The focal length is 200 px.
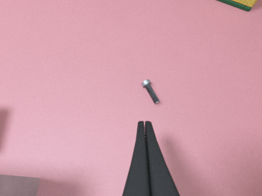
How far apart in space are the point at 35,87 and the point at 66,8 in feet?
0.344

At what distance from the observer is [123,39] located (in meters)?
0.218

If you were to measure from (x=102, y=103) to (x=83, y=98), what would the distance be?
0.019m

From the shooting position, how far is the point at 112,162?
6.52 inches

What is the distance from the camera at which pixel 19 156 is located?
0.163 meters

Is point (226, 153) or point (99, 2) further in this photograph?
point (99, 2)

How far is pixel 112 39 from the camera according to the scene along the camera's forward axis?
0.217 metres

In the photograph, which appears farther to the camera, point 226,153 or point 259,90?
point 259,90

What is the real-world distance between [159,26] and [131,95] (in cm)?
9.4

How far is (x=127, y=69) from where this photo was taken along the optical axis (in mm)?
202

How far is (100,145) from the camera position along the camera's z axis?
0.171 metres

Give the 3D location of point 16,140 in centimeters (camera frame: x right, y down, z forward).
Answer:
(-9.7, 3.7, 16.8)

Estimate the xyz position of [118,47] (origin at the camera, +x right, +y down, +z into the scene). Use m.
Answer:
(-0.013, -0.055, 0.213)

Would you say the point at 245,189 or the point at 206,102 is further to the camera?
the point at 206,102

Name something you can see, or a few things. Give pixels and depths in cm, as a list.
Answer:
- bolt (150, 90): 18.6 cm

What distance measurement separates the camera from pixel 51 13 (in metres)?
0.227

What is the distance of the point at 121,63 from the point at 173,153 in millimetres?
102

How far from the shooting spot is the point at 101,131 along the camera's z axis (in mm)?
175
